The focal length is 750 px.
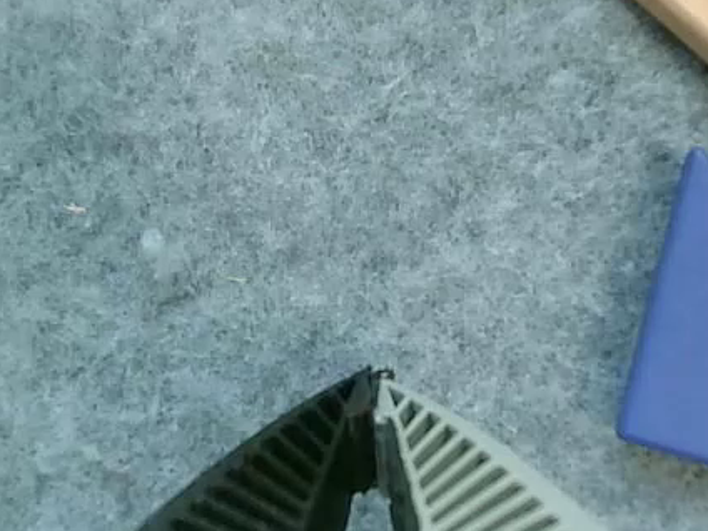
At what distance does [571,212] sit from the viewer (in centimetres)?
12.9

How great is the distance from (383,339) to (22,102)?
0.092m

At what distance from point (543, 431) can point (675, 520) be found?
25mm

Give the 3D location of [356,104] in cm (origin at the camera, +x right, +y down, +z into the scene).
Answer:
(0.1, -3.0, 14.2)

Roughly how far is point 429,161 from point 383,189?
0.010 metres

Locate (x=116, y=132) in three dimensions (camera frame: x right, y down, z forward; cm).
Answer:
(-4.8, -2.7, 15.7)

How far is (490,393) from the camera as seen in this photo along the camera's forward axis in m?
0.131

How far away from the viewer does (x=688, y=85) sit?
0.126 metres

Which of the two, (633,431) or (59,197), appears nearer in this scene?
(633,431)

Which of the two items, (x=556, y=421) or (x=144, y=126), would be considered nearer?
(x=556, y=421)

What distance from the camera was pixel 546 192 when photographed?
0.131 metres

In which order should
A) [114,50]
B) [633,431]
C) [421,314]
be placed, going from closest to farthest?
[633,431] → [421,314] → [114,50]

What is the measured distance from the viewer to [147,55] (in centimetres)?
15.6

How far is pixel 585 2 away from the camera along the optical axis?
132mm

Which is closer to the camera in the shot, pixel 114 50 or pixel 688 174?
pixel 688 174

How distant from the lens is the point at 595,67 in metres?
0.130

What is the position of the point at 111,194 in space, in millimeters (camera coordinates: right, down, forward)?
(-49, -14, 156)

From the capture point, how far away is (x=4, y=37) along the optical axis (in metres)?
0.167

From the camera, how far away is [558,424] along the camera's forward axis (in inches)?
5.02

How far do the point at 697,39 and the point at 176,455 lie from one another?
119 millimetres

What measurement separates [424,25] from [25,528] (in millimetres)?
127

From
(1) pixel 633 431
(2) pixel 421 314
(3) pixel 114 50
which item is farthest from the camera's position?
(3) pixel 114 50
